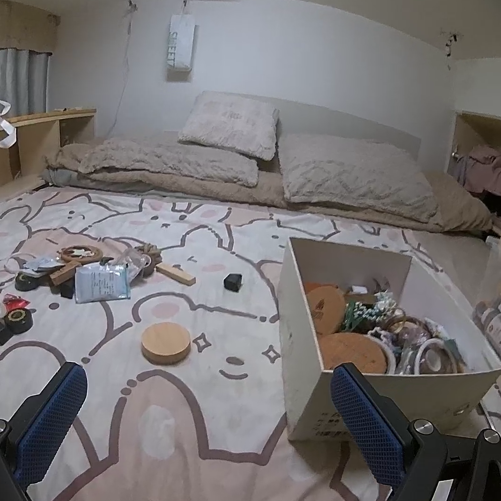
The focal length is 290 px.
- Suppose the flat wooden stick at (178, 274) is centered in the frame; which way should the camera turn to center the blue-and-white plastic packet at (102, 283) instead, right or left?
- left
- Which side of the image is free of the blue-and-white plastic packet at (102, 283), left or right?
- right
